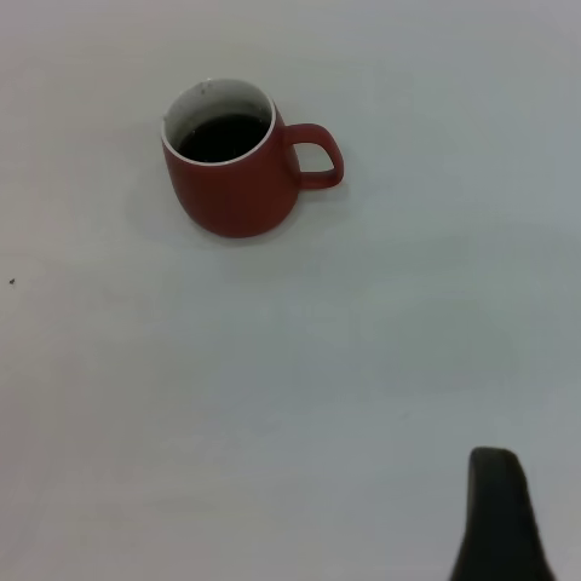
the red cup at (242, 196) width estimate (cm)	9.4
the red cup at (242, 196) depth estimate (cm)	51.2
